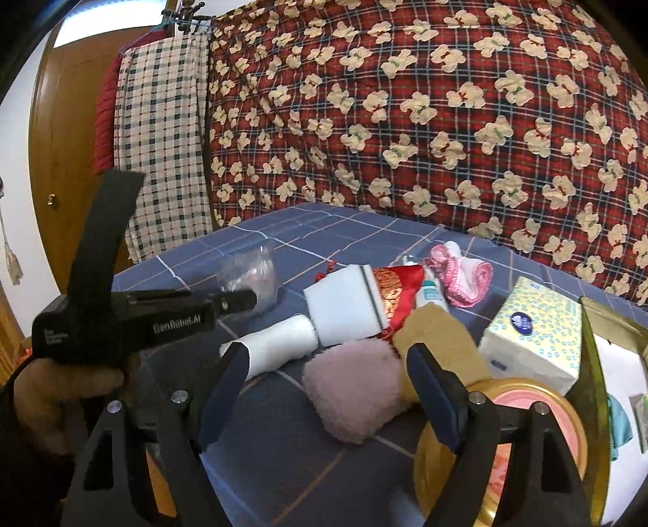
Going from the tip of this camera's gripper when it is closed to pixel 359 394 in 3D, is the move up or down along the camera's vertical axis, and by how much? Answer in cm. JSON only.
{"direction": "down", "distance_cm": 3.3}

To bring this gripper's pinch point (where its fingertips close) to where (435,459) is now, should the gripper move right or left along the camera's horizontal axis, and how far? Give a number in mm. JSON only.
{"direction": "right", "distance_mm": 52}

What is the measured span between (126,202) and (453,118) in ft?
1.646

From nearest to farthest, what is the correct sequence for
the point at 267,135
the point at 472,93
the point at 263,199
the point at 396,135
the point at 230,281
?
1. the point at 230,281
2. the point at 472,93
3. the point at 396,135
4. the point at 267,135
5. the point at 263,199

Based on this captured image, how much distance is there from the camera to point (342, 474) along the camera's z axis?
0.117 metres

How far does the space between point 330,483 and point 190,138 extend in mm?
1042

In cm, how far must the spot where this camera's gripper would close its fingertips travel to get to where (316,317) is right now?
7.5

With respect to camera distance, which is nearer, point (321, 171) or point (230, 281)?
point (230, 281)

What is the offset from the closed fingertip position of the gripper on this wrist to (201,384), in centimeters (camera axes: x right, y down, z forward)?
(-4.7, 0.2, -5.2)

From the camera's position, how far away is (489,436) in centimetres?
5.0

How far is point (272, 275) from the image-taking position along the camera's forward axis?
212mm

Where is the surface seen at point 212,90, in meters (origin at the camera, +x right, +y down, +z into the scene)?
(-0.442, -0.729, 0.681)

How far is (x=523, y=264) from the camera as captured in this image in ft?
1.166

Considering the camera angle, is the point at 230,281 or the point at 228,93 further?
the point at 228,93

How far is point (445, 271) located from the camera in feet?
0.861

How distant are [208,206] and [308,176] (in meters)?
0.468

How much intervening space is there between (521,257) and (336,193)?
47.8 centimetres

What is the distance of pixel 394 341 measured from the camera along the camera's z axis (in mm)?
169

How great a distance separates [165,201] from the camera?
0.785 metres

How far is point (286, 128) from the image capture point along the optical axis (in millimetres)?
600

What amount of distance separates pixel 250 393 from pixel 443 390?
0.145 m

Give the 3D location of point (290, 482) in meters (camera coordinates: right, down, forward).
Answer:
(-0.022, 0.122, 0.112)

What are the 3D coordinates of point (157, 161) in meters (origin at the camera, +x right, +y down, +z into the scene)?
(-0.642, -0.443, 0.703)

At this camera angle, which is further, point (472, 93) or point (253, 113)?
point (253, 113)

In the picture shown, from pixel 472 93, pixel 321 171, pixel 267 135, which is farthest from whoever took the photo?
pixel 267 135

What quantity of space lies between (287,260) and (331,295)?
0.186 m

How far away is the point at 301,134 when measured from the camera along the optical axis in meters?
0.576
